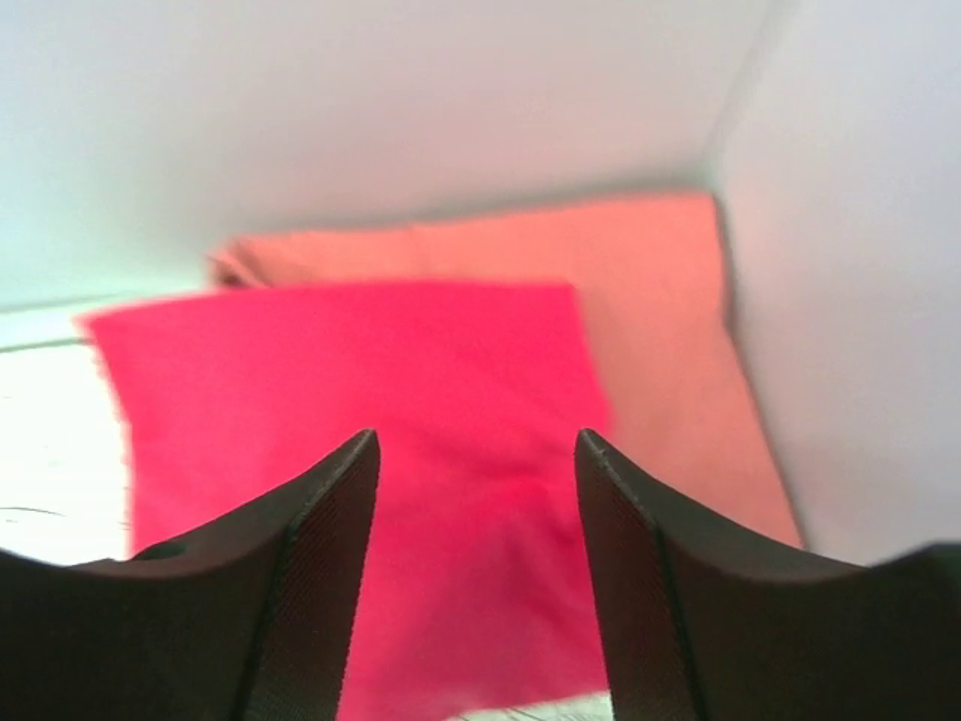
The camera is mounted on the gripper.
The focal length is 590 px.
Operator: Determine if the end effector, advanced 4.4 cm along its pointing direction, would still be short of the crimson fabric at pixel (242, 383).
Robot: yes
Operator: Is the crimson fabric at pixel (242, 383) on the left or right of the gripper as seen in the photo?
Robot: That's left.
